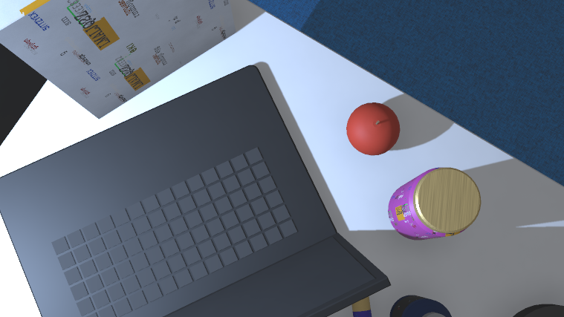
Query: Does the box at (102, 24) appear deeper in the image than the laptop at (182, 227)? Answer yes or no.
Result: no
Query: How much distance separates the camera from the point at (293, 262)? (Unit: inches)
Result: 26.5
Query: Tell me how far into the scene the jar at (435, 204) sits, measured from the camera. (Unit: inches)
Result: 23.2
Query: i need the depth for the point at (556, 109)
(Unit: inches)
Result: 65.1
